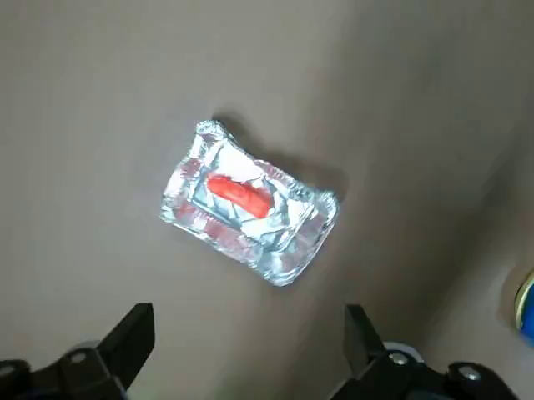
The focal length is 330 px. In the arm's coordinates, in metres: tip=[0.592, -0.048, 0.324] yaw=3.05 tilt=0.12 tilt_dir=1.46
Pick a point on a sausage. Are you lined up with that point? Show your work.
Sausage: pixel (239, 194)
Spot straight below the gripper: (266, 186)
Offset right in the image ≈ -0.037 m
Offset up in the image ≈ -0.010 m
Image right, in the arm's axes = (cos(yaw), sin(yaw)) = (cos(3.05), sin(3.05)) = (-0.996, 0.091)
Image up, in the arm's axes = (-sin(yaw), cos(yaw)) = (-0.091, -0.996)
Move = offset right × image right + offset up × image up = -0.037 × (-0.996, 0.091) + (-0.010) × (-0.091, -0.996) = (0.038, 0.007) m
New position = tip + move = (0.592, -0.048) + (0.038, 0.007) = (0.630, -0.041) m
Length of the move = √(0.038² + 0.007²) = 0.039 m
Lined up (within 0.02 m)? 0.039 ≥ 0.02, so no
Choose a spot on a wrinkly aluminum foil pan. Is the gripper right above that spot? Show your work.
Wrinkly aluminum foil pan: pixel (251, 212)
Spot straight below the gripper: (266, 186)
Offset right in the image ≈ -0.022 m
Offset up in the image ≈ -0.038 m
Image right, in the arm's axes = (cos(yaw), sin(yaw)) = (cos(3.05), sin(3.05)) = (-0.996, 0.091)
Image up, in the arm's axes = (-sin(yaw), cos(yaw)) = (-0.091, -0.996)
Move = offset right × image right + offset up × image up = -0.022 × (-0.996, 0.091) + (-0.038) × (-0.091, -0.996) = (0.025, 0.036) m
New position = tip + move = (0.592, -0.048) + (0.025, 0.036) = (0.617, -0.012) m
Length of the move = √(0.025² + 0.036²) = 0.044 m
Lined up (within 0.02 m)? 0.044 ≥ 0.02, so no
